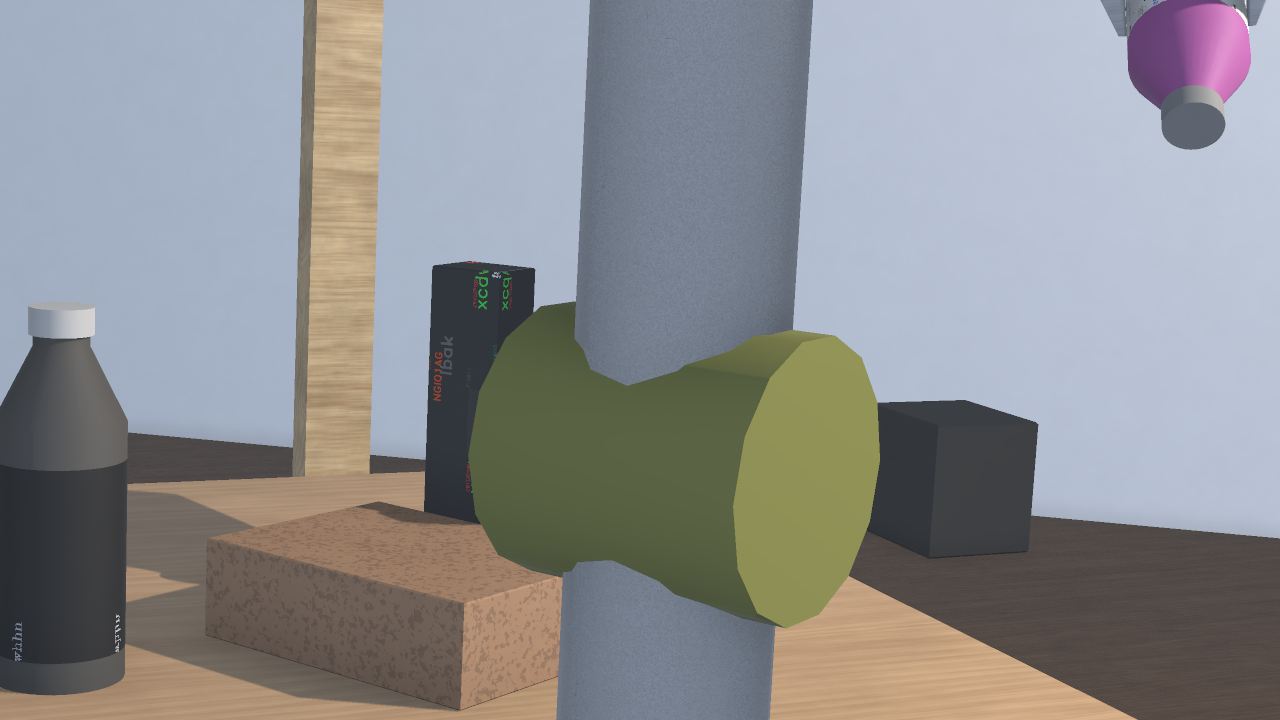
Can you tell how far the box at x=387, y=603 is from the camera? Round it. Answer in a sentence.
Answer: The camera sees the box at x=387, y=603 at a depth of 98 centimetres.
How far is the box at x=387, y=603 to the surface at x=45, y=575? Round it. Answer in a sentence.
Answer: The direct distance between the box at x=387, y=603 and the surface at x=45, y=575 works out to 16 centimetres.
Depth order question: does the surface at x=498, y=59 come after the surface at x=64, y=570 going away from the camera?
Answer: Yes.
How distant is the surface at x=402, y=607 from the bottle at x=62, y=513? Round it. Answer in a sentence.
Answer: The distance of the bottle at x=62, y=513 from the surface at x=402, y=607 is about 16 centimetres.
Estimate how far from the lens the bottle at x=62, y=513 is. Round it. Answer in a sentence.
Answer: As far as I can tell, the bottle at x=62, y=513 is 94 centimetres from the camera.
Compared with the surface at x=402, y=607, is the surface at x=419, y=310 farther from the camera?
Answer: Yes.
